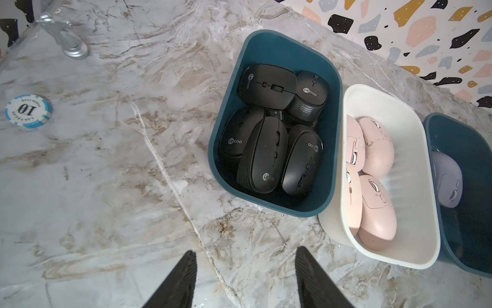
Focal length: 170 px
Find the left/right offset of the black mouse near x=260, y=168 relative to the tips of the gripper. In mm, please. 20mm to the right
How far forward along the gripper's pointing direction does the pink mouse near x=378, y=223 sit relative to the gripper's fingertips (mm)? ~128mm
need to line the fingers up with the pink mouse near x=378, y=223, which way, left or right? right
Question for the scene: gripper goes 500mm ahead in its facing direction — is the teal bin near x=269, y=47 still beyond it? True or false? false
How much should the hand move in the plane normal to the approach direction to point right at the teal bin near x=269, y=47 (mm)? 42mm to the right / 114mm up
